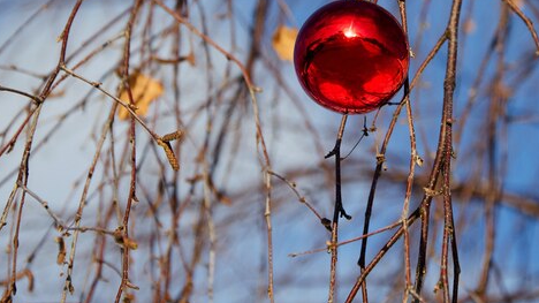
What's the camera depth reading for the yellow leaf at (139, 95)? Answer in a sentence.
The camera's distance to the yellow leaf at (139, 95) comes out to 775 mm.

